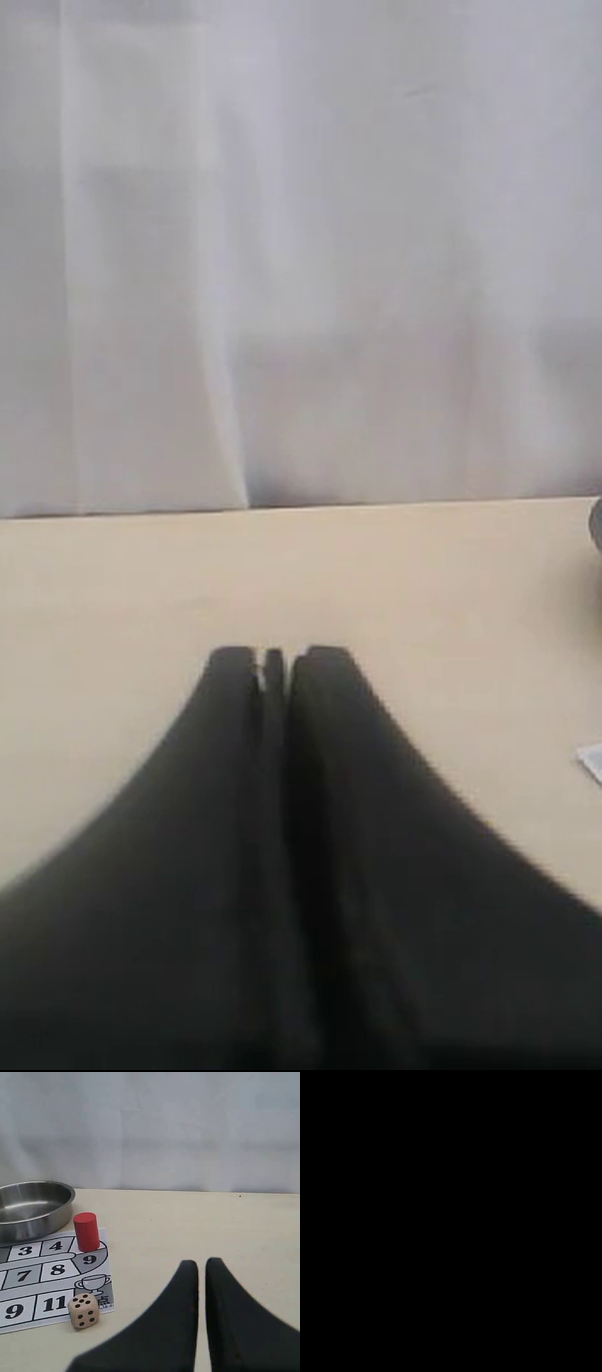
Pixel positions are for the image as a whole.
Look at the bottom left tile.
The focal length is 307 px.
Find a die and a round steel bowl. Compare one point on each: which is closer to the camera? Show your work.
Die: at (84, 1310), depth ≈ 35.1 cm
Round steel bowl: at (27, 1206), depth ≈ 62.7 cm
Compare the depths: 35.1 < 62.7
Closer: die
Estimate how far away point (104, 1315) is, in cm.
38.0
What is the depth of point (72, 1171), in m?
0.709
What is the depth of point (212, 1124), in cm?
65.2
